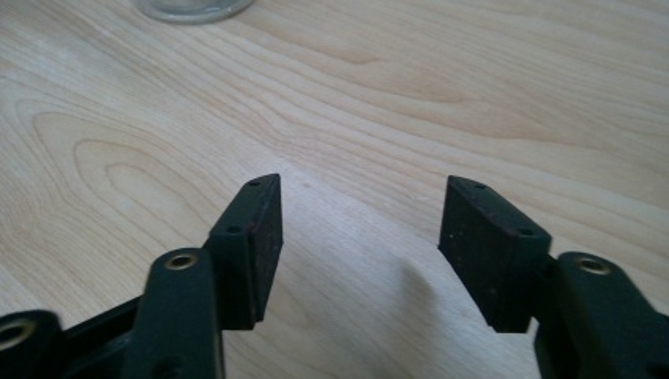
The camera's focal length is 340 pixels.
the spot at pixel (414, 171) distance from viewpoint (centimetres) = 14
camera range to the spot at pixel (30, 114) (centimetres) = 15
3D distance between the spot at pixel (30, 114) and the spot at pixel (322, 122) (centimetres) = 13
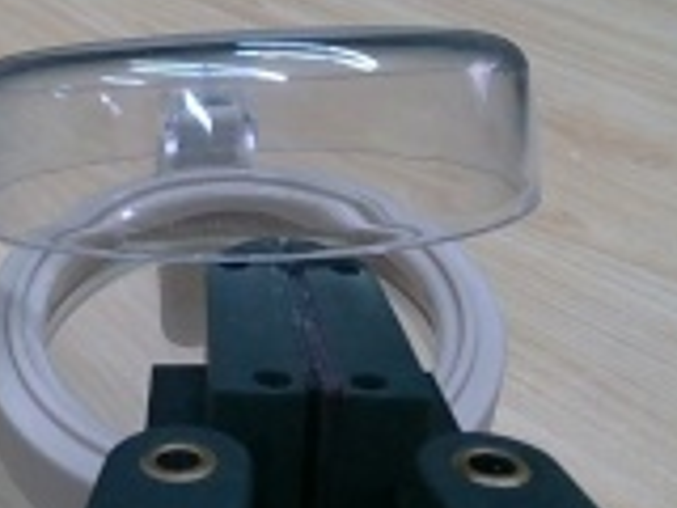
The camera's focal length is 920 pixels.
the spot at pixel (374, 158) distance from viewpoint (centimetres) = 10
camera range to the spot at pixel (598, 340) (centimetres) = 28
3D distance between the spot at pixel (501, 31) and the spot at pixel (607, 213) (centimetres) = 15
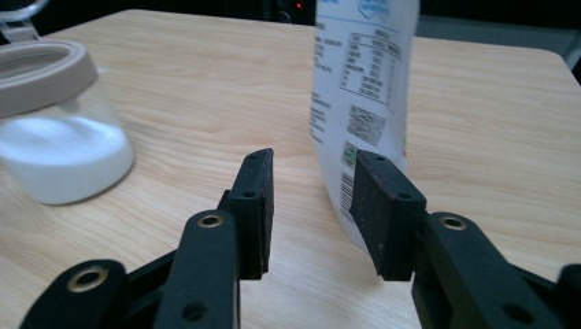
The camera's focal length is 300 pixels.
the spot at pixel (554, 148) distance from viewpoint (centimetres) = 25
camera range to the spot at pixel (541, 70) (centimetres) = 37
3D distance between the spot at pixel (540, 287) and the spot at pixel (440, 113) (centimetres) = 27
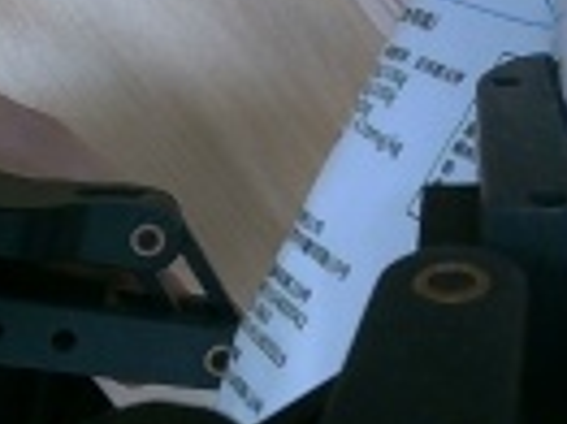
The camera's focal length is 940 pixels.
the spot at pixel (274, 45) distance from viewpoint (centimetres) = 27
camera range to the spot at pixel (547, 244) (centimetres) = 8
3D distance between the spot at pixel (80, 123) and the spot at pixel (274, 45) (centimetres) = 6
